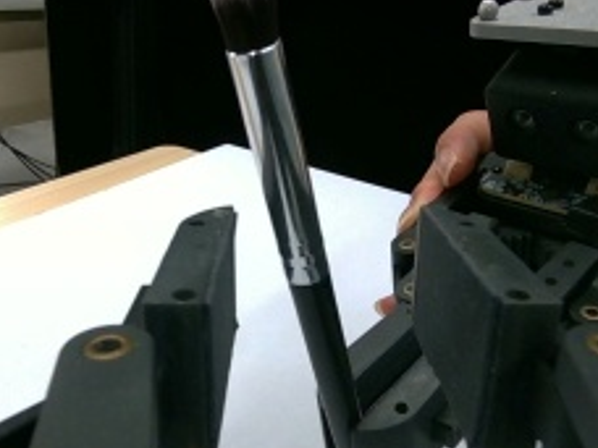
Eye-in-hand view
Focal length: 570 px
For the log: distance between point (182, 103) and the silver ferrule @ (287, 200)?
137.5 cm

I need the depth offset of point (129, 19) relative to the silver ferrule @ (287, 200), please.
121.7 cm

In this picture, how far from the camera is point (182, 103)?
140.3 cm

